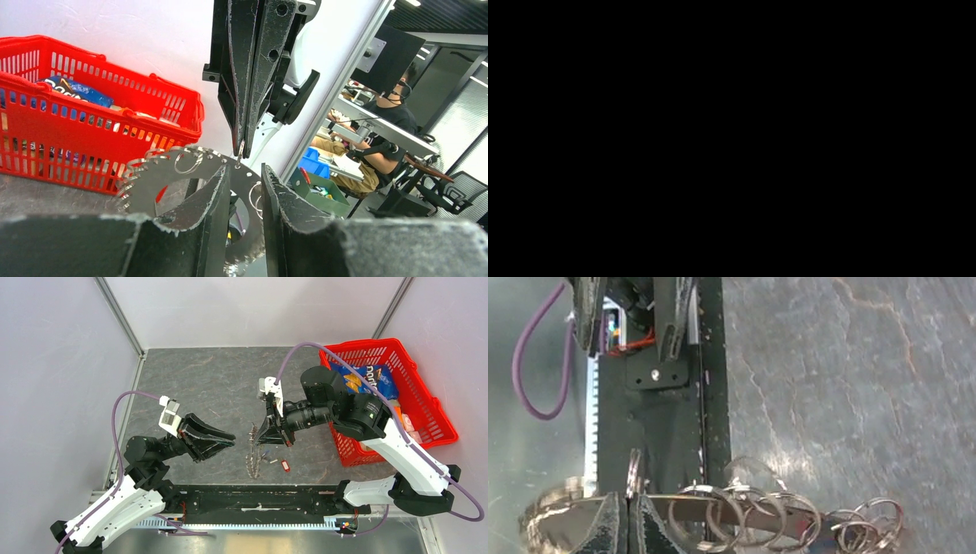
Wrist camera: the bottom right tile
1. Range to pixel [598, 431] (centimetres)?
about 56.9cm
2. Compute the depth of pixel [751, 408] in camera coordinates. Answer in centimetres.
about 56.4cm
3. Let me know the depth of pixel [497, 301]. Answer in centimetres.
about 64.0cm
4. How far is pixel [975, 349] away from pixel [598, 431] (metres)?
about 0.386m
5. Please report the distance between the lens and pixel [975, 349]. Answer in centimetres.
about 56.4cm
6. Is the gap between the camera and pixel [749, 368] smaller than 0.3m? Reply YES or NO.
NO
